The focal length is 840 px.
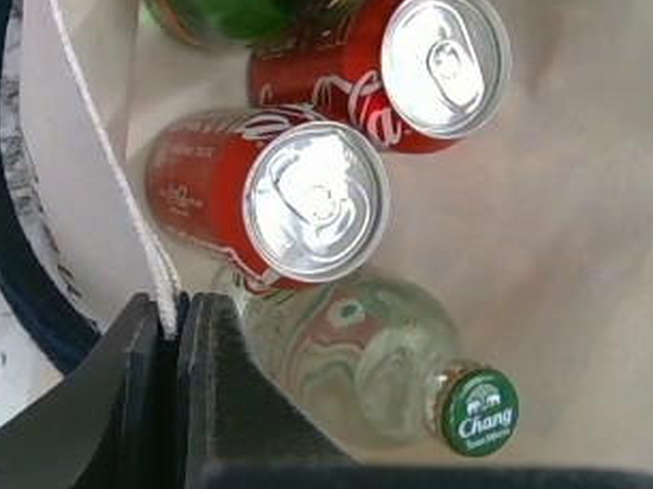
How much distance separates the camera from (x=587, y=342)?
0.314 meters

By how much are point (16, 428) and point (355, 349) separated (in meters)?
0.209

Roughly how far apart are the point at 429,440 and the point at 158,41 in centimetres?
20.4

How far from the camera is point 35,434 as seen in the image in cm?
8.2

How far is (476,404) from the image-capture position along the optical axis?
0.253m

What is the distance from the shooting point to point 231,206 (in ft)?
0.891

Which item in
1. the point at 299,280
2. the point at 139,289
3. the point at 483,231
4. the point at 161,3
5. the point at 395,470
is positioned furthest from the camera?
the point at 483,231

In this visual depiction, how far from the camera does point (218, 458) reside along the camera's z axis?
77mm

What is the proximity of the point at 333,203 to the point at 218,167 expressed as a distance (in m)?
0.040

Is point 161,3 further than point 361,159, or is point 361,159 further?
point 161,3

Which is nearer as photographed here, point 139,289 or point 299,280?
point 139,289

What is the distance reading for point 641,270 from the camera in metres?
0.306

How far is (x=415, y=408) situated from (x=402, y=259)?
0.131 m

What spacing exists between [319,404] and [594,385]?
0.094 metres

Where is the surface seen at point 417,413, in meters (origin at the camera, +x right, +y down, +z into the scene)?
(0.027, 0.051, 0.264)

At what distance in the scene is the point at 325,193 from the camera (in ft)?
0.922

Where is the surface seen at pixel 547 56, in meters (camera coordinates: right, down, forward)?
(0.087, -0.075, 0.344)

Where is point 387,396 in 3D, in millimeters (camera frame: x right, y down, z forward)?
(19, 48, 276)

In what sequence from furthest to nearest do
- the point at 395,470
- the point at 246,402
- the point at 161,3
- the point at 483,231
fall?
the point at 483,231
the point at 161,3
the point at 246,402
the point at 395,470

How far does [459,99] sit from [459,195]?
8.2cm

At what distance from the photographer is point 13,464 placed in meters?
0.073

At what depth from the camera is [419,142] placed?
30.1 cm

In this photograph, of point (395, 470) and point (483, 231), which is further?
point (483, 231)
